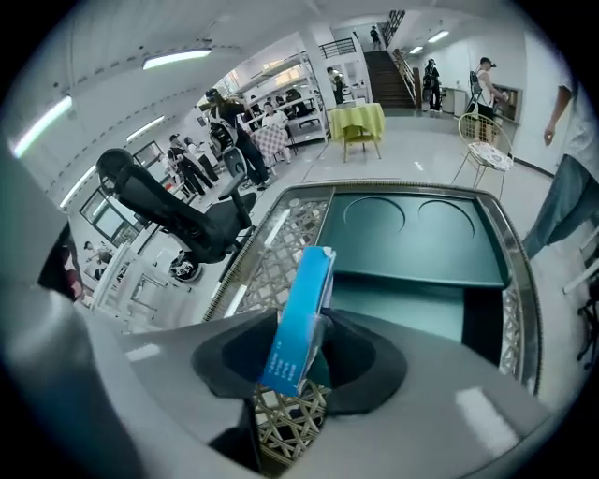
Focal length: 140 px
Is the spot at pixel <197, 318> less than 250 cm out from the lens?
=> yes
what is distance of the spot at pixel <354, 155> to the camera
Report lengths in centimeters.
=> 191.7 cm
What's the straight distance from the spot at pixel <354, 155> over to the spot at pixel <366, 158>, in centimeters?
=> 23.6 cm
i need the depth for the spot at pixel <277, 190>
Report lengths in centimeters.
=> 196.2 cm
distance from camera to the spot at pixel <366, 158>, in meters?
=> 1.759 m
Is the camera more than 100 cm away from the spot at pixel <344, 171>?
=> yes
